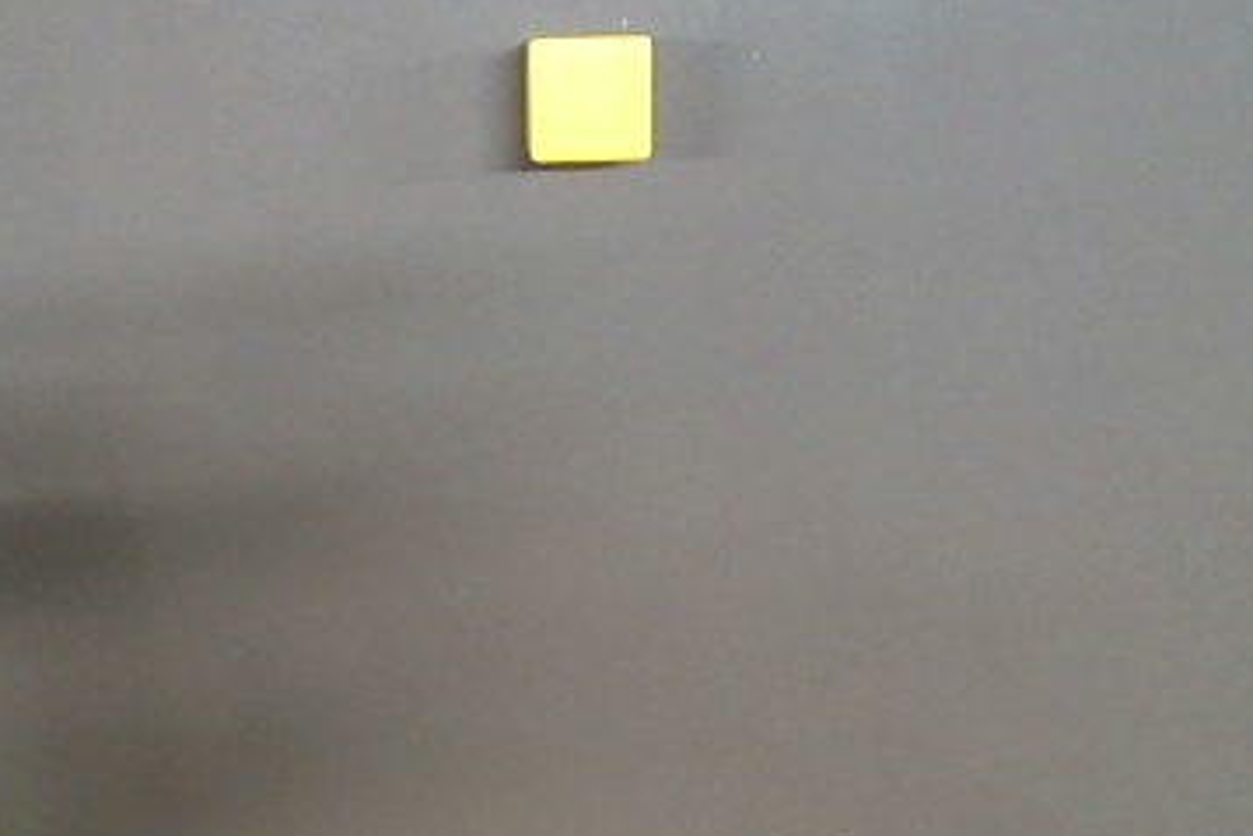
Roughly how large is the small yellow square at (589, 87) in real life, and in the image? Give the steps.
True size ≈ 5.3 cm
Edges: (589, 36), (589, 162)
Size in the image = 162 − 36 = 126 px
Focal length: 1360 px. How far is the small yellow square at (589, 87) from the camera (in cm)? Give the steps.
Distance from the camera = focal length × true size ÷ size in the image = 1360 × 5.3 ÷ 126 = 57.2 cm
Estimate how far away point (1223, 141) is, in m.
0.59
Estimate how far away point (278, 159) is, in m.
0.61
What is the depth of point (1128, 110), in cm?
59.0
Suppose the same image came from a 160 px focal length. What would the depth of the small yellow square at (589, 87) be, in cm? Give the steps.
Distance from the camera = focal length × true size ÷ size in the image = 160 × 5.3 ÷ 126 = 6.7 cm
